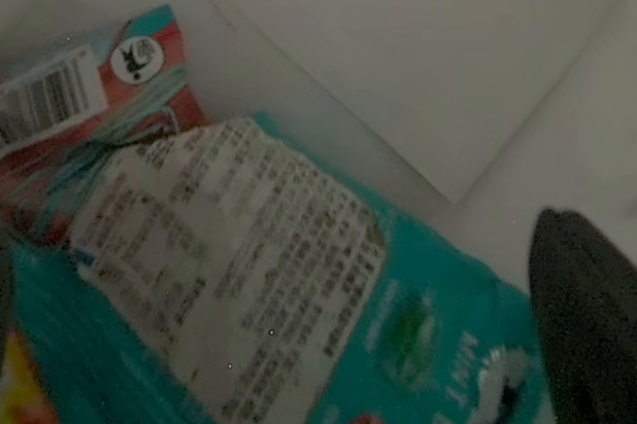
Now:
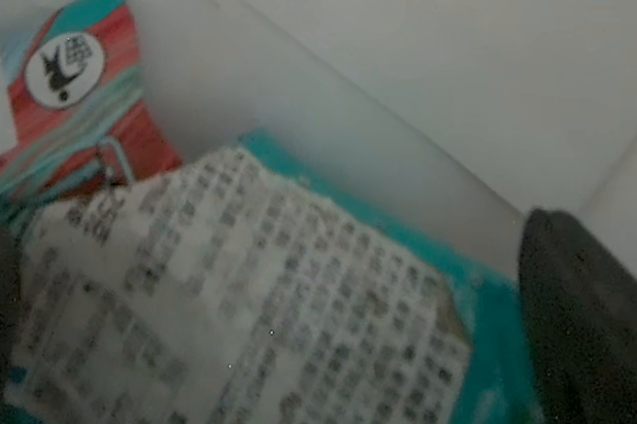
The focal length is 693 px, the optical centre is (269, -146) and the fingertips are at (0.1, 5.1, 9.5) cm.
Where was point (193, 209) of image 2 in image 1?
[217, 151]
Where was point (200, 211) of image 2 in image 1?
[221, 152]
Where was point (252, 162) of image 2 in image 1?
[255, 127]
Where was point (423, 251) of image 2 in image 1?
[360, 193]
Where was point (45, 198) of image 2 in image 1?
[124, 142]
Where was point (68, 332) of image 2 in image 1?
[127, 231]
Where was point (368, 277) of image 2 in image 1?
[324, 203]
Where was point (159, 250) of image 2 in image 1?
[195, 174]
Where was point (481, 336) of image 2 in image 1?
[394, 246]
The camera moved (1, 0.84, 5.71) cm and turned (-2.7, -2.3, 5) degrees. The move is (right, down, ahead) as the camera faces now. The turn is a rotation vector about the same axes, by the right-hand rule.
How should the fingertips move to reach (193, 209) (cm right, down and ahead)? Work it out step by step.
Same point in image 1: (217, 151)
Lens distortion: small, but non-square pixels can throw off triangulation
Depth ~ 9.1 cm
Right of the camera ~ -1.0 cm
Down from the camera ~ 4.4 cm
Offset = (right, down, depth) - fingertips = (-1.0, 4.4, 9.1) - (0.1, 5.1, 9.5) = (-1.1, -0.7, -0.4) cm
Between the fingers? yes
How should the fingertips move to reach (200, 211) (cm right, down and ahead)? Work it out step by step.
Same point in image 1: (221, 152)
Lens distortion: small
Without the rotation = (221, 152) rotated by (2.7, 2.3, -5) degrees = (274, 116)
Disparity in y = 116 - 211 = -95 px
Pixels from centre = 116 - (-146) = 262 px
Depth = (focal length * move down - pixels from centre * move ahead) / disparity = (693 * 0.84 - 262 * 5.71) / (-95) = (582.12 - 1496.02) / (-95) = -913.9 / (-95) = 9.6 cm
Right of the camera ~ -1.0 cm
Down from the camera ~ 4.6 cm
Offset = (right, down, depth) - fingertips = (-1.0, 4.6, 9.6) - (0.1, 5.1, 9.5) = (-1.1, -0.5, 0.1) cm
Between the fingers? yes
